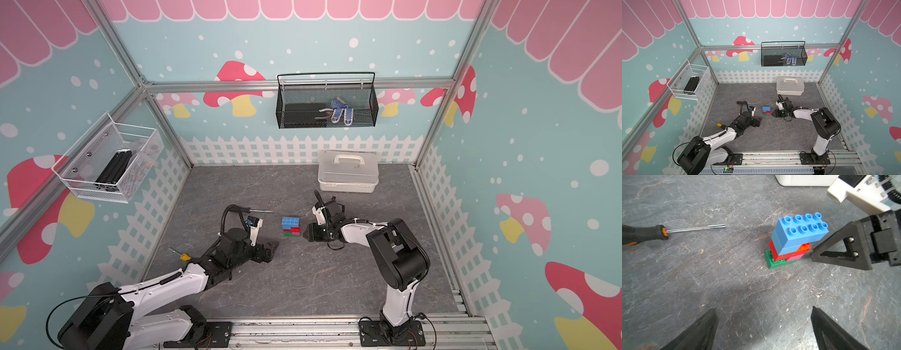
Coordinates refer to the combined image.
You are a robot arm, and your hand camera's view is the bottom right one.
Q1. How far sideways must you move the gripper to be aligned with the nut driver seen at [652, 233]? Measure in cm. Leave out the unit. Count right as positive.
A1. -17.7

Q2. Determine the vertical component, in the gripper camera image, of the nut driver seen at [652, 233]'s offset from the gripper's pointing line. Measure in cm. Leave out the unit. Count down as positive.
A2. -5.4

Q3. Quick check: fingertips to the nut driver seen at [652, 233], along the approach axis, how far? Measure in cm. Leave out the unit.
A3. 9.5

